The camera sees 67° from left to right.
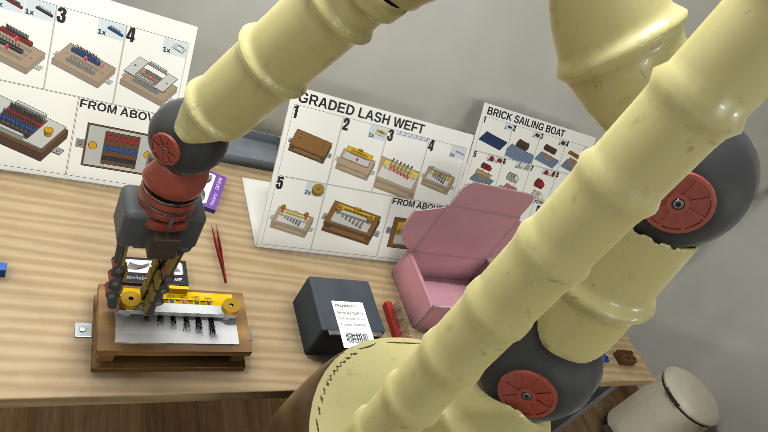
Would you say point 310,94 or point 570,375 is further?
point 310,94

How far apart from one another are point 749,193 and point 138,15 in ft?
2.990

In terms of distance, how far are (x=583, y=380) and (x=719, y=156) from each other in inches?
9.17

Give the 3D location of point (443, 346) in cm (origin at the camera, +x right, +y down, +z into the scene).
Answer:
(3.8, 8.4, 37.3)

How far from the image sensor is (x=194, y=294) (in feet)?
2.866

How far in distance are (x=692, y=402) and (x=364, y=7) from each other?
2237 millimetres

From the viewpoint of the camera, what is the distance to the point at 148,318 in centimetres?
80.3

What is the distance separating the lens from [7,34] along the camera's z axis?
875 mm

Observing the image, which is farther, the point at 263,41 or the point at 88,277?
the point at 88,277

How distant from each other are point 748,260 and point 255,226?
2.070 metres

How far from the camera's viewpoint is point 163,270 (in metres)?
0.746

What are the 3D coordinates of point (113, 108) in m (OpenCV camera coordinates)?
(-0.455, -0.181, 0.972)

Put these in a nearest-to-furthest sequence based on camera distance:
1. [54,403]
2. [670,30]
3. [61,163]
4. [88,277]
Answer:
[670,30]
[54,403]
[88,277]
[61,163]

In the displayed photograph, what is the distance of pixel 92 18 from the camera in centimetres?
92.2

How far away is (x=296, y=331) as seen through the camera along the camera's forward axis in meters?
0.979

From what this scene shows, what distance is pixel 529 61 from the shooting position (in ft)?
4.710

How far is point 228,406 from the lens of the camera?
1.681 meters

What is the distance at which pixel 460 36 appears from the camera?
4.335 ft

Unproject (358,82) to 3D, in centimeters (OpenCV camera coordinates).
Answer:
(-5.9, -30.7, 133.1)

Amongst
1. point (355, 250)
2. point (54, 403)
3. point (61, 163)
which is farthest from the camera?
point (355, 250)

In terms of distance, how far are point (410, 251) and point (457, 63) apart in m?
0.496

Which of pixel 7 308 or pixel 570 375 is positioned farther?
pixel 7 308

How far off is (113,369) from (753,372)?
7.646ft
